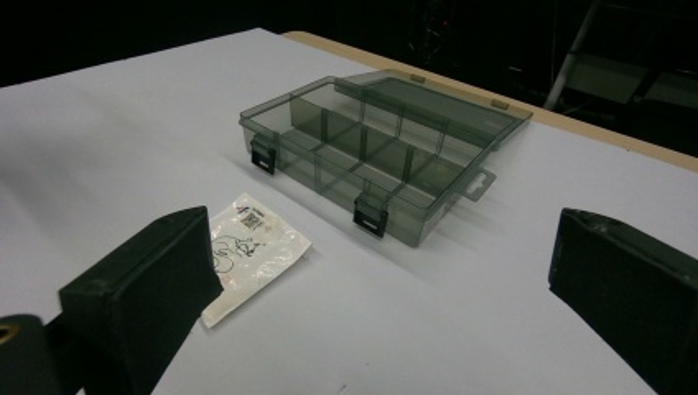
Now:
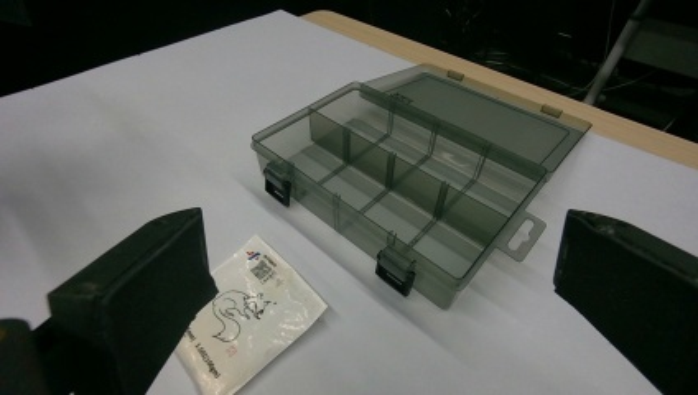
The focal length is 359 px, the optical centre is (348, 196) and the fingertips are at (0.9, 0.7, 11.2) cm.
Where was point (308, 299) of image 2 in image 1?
[293, 240]
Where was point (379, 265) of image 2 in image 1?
[356, 213]
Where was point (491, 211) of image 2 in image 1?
[450, 165]
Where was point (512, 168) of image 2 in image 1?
[467, 140]
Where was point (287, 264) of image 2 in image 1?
[274, 214]
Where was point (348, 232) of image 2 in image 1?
[327, 193]
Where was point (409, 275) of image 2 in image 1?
[382, 214]
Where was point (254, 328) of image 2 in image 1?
[246, 263]
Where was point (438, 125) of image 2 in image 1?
[404, 109]
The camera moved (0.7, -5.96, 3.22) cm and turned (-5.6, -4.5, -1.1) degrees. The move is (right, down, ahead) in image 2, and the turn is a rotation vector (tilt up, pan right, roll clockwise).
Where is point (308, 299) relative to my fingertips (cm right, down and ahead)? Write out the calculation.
Same point in image 1: (293, 240)
Lens distortion: small
Without the rotation = (293, 240) rotated by (5.6, 4.5, 1.1) degrees = (321, 204)
Parallax in y = 204 − 299 = -95 px
Pixels from centre = 204 − 196 = 8 px
Depth = (focal length × move down − pixels from centre × move ahead) ÷ parallax = (359 × (-5.96) − 8 × 3.22) ÷ (-95) = (-2139.64 − 25.76) ÷ (-95) = -2165.4 ÷ (-95) = 22.8 cm
Right of the camera = (x − centre x) × depth ÷ focal length = (308 − 348) × 22.8 ÷ 359 = -2.5 cm
Down from the camera = (y − centre y) × depth ÷ focal length = (299 − 196) × 22.8 ÷ 359 = 6.5 cm
From the fingertips = (right, down, depth) − fingertips = (-2.5, 6.5, 22.8) − (0.9, 0.7, 11.2) = (-3.4, 5.8, 11.6) cm
Is that point where the fingertips would close? no
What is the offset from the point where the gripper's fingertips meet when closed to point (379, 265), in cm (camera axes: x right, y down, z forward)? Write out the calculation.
Same point in image 1: (356, 213)
Lens distortion: small
Without the rotation = (356, 213) rotated by (5.6, 4.5, 1.1) degrees = (384, 178)
Parallax in y = 178 − 265 = -87 px
Pixels from centre = 178 − 196 = -18 px
Depth = (focal length × move down − pixels from centre × move ahead) ÷ parallax = (359 × (-5.96) − (-18) × 3.22) ÷ (-87) = (-2139.64 − (-57.96)) ÷ (-87) = -2081.68 ÷ (-87) = 23.9 cm
Right of the camera = (x − centre x) × depth ÷ focal length = (379 − 348) × 23.9 ÷ 359 = 2.1 cm
Down from the camera = (y − centre y) × depth ÷ focal length = (265 − 196) × 23.9 ÷ 359 = 4.6 cm
From the fingertips = (right, down, depth) − fingertips = (2.1, 4.6, 23.9) − (0.9, 0.7, 11.2) = (1.2, 3.9, 12.7) cm
Is that point where the fingertips would close? no
